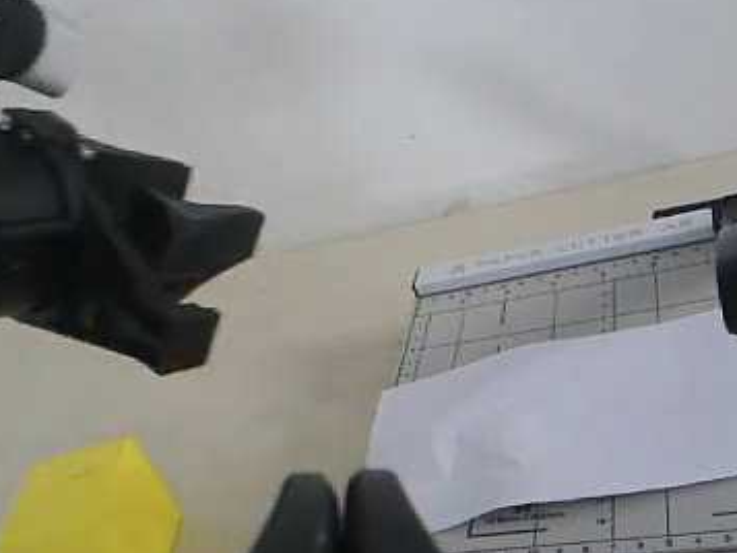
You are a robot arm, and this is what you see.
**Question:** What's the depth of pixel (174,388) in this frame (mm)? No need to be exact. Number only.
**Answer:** 679

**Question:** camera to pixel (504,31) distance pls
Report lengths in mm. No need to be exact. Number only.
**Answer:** 647

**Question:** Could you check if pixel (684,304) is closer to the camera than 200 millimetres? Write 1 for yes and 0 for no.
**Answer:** 0

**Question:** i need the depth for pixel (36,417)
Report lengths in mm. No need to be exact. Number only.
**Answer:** 720

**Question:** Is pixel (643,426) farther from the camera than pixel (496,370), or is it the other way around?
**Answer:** pixel (496,370)

